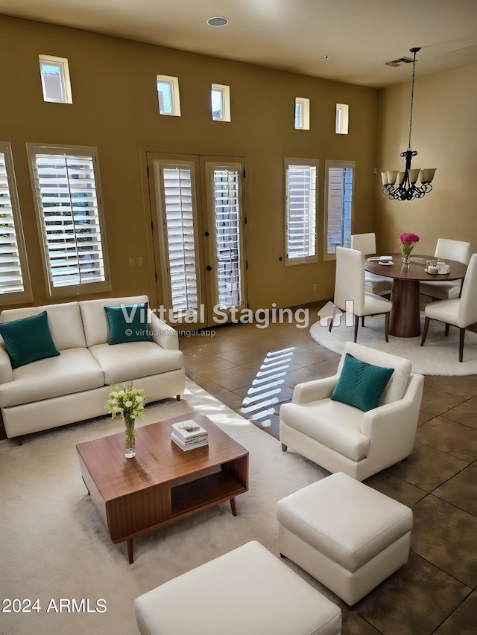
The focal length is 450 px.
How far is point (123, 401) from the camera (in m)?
2.730
